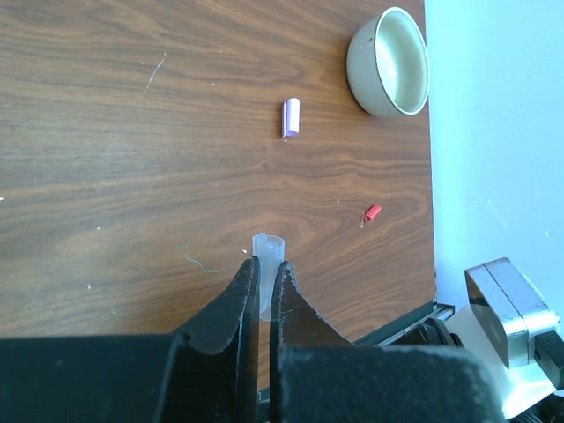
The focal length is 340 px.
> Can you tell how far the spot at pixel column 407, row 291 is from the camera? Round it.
60 centimeters.
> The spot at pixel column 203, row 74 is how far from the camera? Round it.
34 centimeters.
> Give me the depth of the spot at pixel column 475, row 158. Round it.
66 centimeters.
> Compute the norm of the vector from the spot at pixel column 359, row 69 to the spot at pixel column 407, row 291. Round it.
38 centimeters.
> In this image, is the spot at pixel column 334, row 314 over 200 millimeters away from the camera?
Yes.
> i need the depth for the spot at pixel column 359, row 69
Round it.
45 centimeters.
